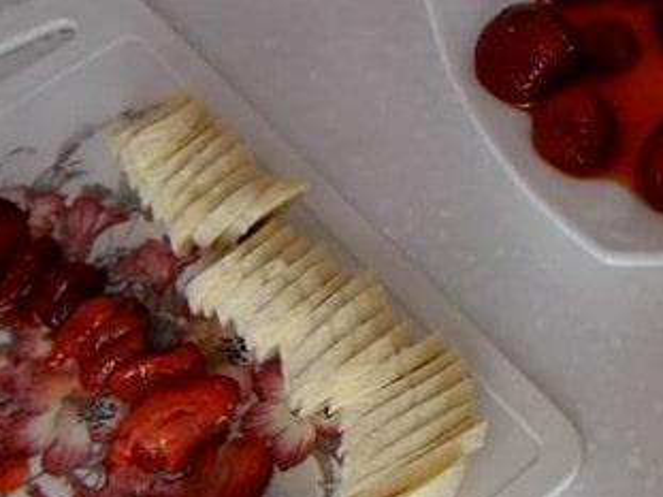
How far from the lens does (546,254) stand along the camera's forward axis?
841mm

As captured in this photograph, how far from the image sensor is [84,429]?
0.81 metres

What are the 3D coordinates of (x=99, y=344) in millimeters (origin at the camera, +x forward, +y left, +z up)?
(824, 117, -48)

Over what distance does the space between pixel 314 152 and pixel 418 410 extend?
0.64 feet

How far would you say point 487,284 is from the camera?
2.75 ft

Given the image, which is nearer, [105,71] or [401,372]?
[401,372]

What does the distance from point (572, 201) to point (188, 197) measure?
0.20m

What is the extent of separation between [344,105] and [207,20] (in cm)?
11

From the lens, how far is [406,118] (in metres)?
0.91

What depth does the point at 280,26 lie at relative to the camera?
95cm

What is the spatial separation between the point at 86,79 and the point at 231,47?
9 cm

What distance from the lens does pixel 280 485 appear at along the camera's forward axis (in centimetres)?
78

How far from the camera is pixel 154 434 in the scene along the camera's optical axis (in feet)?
2.58

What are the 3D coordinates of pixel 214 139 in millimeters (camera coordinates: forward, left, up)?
(868, 63, 59)

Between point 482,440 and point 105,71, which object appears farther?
point 105,71

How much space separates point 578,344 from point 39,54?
374mm

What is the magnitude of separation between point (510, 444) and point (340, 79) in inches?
10.0

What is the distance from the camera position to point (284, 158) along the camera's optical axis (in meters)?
0.89

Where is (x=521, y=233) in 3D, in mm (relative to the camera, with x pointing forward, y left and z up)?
(854, -102, 8)

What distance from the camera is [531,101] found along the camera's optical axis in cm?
85
